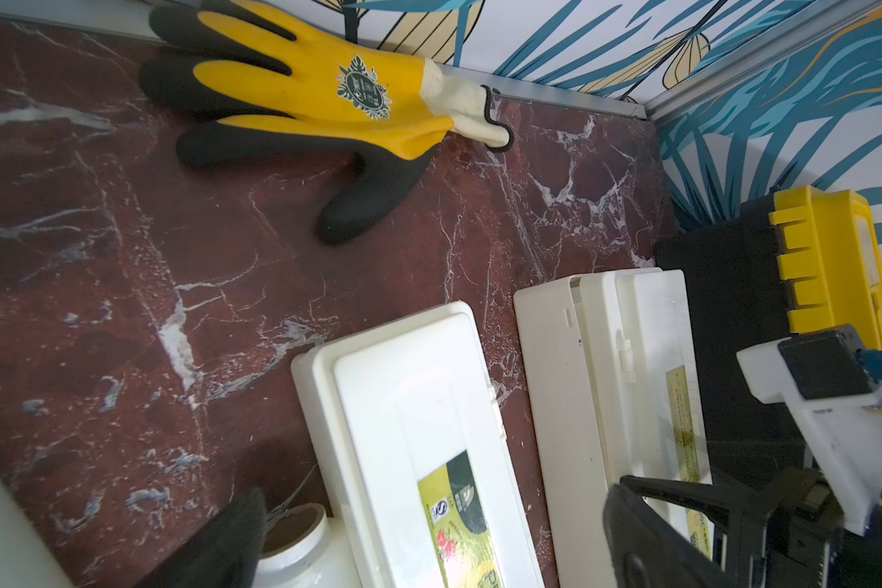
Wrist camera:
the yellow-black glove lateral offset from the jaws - 3.3 inches to the left
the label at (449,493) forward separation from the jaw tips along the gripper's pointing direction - 1.7 inches
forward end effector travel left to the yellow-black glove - 7.2 inches
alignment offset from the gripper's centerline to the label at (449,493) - 0.3 inches to the right, then 2.2 inches down
